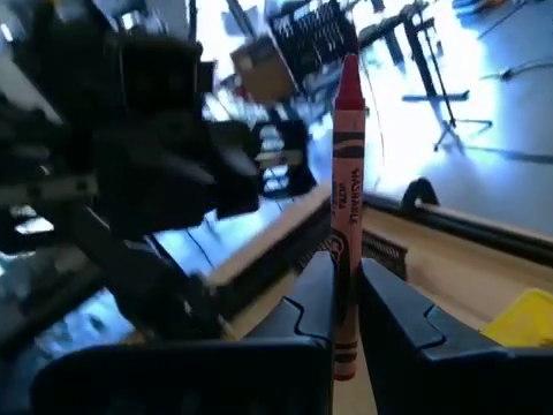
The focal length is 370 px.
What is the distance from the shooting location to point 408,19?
276.8 cm

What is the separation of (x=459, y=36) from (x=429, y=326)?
15.270ft

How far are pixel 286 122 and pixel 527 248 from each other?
327mm

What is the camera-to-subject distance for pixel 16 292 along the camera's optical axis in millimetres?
1032

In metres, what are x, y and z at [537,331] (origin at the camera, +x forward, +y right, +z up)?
(0.309, 0.234, -0.112)

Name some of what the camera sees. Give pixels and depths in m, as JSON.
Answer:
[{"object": "red crayon", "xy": [346, 195], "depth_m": 0.093}]

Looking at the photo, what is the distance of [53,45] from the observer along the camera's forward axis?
22.6cm

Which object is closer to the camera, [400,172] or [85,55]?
[85,55]

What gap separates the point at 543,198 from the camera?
5.240 feet

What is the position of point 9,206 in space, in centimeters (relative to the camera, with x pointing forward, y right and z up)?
(19.8, -13.0, 0.0)

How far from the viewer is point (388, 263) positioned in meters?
0.482

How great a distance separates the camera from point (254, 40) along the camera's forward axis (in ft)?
7.156

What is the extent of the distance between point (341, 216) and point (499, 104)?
2973mm

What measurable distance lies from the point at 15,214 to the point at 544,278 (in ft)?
1.491

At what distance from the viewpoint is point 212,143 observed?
213 millimetres

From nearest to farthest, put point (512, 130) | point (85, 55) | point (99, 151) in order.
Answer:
1. point (99, 151)
2. point (85, 55)
3. point (512, 130)

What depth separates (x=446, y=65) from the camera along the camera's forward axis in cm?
358.1

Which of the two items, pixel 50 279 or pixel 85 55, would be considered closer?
pixel 85 55
